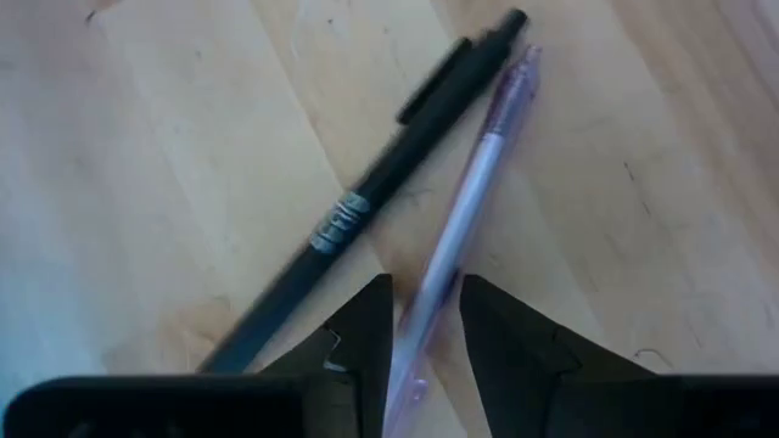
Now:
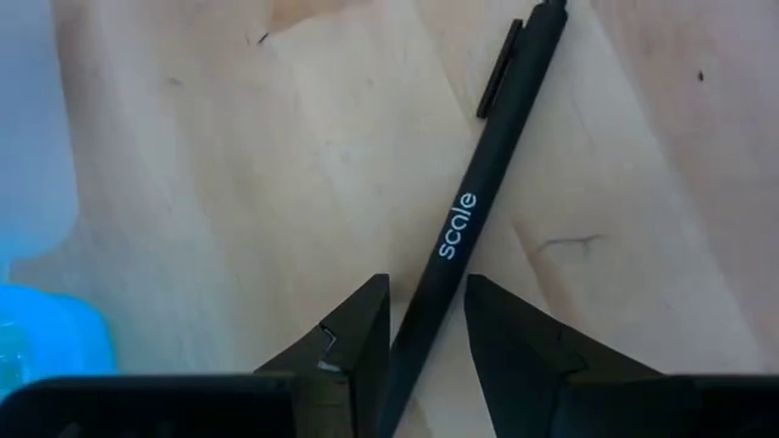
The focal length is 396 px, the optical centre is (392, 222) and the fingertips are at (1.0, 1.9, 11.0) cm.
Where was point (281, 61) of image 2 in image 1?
[111, 41]
